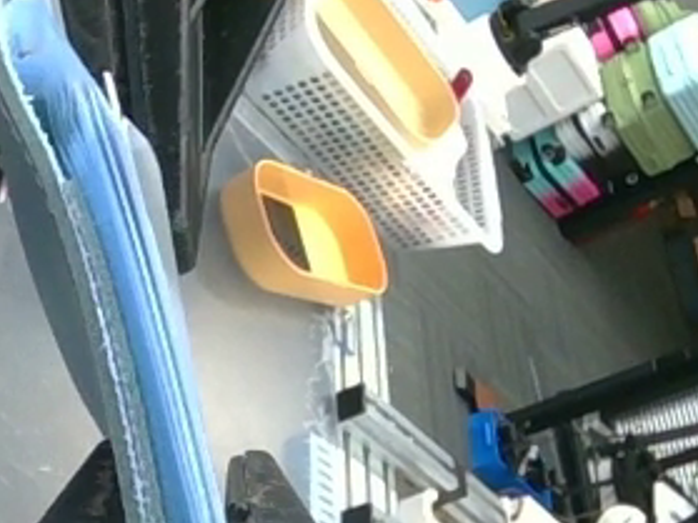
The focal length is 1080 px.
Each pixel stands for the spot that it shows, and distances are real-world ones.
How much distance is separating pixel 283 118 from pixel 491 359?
9.686 feet

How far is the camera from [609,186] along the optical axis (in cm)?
489.6

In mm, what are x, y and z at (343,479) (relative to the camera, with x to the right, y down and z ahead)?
(-6, 173, 861)

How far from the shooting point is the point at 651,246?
253.60 inches

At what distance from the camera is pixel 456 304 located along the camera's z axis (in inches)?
149.56

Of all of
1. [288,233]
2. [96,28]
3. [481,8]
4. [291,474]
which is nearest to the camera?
[96,28]

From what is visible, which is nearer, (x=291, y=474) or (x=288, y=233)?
(x=291, y=474)

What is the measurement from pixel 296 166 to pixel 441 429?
7.588 ft

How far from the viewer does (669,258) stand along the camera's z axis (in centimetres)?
605.0

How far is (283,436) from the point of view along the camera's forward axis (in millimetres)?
817

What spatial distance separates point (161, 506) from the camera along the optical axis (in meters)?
0.10

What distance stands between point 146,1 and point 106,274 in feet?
0.23

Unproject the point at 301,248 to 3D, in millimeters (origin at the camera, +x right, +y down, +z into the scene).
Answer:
(-44, -10, 950)

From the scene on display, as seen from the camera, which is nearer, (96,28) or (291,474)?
(96,28)

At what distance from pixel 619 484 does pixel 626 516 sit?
312.7 centimetres

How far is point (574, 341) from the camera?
4777mm

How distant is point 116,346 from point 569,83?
4.61 meters

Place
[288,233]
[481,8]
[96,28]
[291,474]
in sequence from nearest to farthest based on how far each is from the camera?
[96,28] < [291,474] < [288,233] < [481,8]

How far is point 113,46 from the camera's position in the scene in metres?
0.16

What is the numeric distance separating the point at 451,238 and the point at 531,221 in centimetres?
390.0

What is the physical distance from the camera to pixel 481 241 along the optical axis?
1.11 metres

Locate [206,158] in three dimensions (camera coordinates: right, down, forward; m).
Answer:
(-0.023, -0.016, 0.173)
